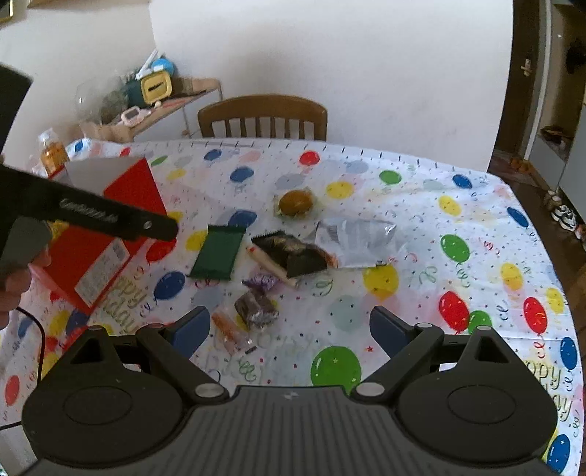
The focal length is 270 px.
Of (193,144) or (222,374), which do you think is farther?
(193,144)

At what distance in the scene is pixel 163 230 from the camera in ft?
0.66

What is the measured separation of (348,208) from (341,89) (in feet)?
2.82

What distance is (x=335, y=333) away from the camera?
0.25 m

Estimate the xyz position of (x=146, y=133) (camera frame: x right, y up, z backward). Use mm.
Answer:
(-470, 363, -756)

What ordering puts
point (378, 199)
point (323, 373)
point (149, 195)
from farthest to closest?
point (378, 199)
point (149, 195)
point (323, 373)

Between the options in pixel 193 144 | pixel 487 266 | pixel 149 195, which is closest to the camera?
pixel 487 266

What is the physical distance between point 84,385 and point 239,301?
21.3 centimetres

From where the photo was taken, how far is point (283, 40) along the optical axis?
89.9 cm

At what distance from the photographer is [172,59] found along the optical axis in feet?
3.41

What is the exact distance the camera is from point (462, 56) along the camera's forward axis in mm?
718

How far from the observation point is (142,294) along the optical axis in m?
0.29

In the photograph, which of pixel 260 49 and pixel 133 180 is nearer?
pixel 133 180

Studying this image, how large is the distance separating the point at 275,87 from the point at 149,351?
4.017 ft

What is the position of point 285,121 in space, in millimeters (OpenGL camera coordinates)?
(-18, 400, -835)

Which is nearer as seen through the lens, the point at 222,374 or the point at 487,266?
the point at 222,374

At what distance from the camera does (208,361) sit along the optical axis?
233 millimetres

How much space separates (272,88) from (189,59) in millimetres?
453

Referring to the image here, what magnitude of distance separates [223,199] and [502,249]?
0.43m

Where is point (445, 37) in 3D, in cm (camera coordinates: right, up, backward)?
(59.2, 78.9, -69.2)

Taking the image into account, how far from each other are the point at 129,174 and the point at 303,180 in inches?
10.67

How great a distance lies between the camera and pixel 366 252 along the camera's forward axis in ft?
1.00

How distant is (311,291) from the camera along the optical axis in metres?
0.29
